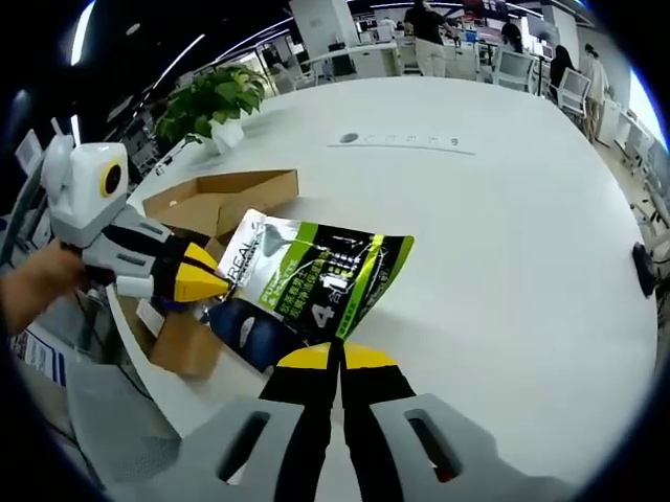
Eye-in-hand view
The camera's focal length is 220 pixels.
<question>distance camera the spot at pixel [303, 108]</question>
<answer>25.5 inches</answer>
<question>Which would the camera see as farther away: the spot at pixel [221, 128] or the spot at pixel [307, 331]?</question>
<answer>the spot at pixel [221, 128]</answer>
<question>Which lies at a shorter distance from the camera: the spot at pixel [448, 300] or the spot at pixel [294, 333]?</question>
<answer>the spot at pixel [294, 333]</answer>
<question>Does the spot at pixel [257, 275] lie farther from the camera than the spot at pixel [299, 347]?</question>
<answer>yes</answer>
